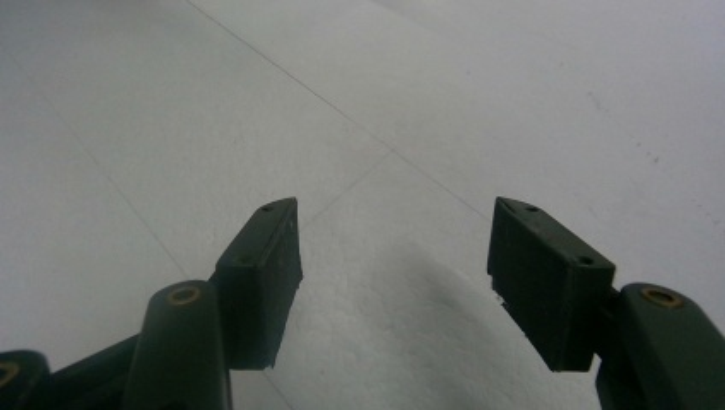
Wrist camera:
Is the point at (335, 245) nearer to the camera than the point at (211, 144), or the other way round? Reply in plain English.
Pretty sure it's the point at (335, 245).
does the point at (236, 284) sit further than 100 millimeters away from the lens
no
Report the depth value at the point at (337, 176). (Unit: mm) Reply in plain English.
It's 155 millimeters away.
